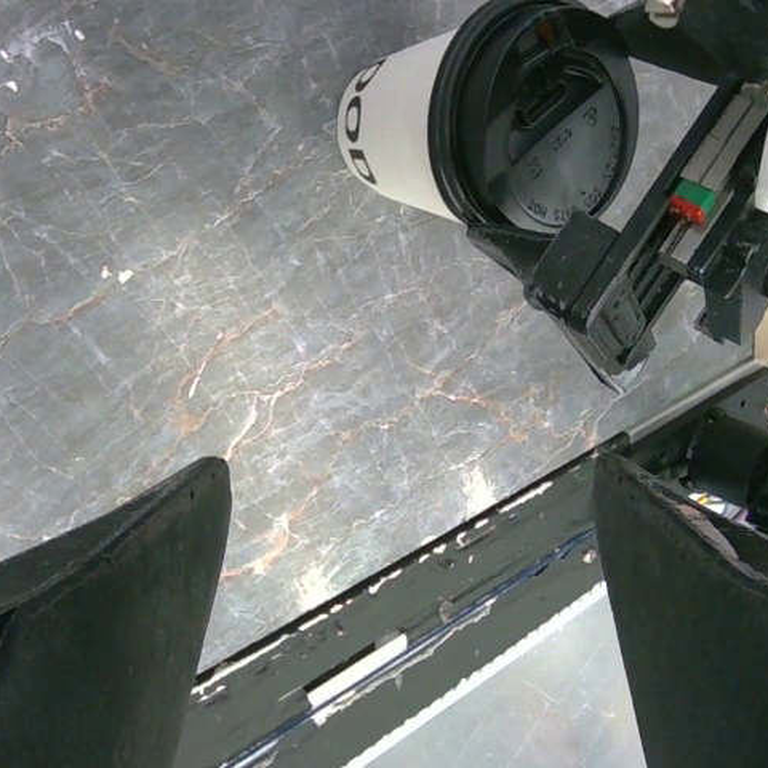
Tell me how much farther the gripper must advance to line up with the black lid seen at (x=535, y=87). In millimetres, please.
The remaining forward travel before the fingers are even with the black lid seen at (x=535, y=87) is 146mm.
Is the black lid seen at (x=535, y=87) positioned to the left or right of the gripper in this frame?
To reach the black lid seen at (x=535, y=87), the hand has to go right.
